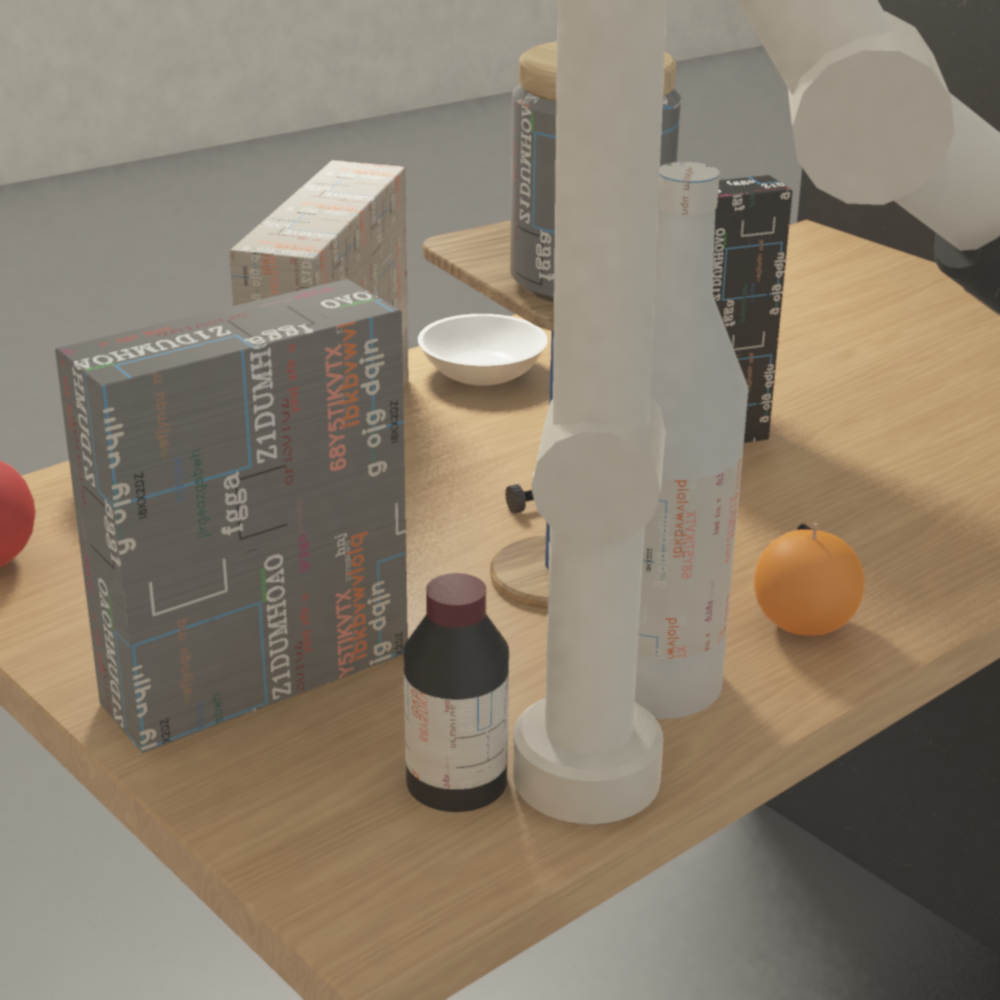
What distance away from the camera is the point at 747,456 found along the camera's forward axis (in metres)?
1.224

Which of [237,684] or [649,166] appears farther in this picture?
[237,684]

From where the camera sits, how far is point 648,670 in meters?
0.928

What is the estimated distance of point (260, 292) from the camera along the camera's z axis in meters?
1.103

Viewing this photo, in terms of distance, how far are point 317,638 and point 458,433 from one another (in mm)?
335

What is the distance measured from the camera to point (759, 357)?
121.1 cm

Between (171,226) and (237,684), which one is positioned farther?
(171,226)

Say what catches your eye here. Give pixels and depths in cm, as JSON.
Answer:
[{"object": "bowl", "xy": [482, 347], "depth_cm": 137.0}]

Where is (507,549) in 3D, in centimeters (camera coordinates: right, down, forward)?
(0.5, 3.2, 108.8)

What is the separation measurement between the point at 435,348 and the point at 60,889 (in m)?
0.862

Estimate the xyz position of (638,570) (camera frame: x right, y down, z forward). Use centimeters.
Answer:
(6.7, 3.4, 81.9)

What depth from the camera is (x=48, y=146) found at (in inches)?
157.52

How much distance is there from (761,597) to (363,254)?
382mm

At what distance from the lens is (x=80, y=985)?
1733mm

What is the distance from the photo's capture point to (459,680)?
830 millimetres

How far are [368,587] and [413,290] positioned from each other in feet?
8.220

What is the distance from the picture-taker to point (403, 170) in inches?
49.12

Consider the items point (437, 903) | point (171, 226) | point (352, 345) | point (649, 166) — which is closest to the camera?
point (649, 166)
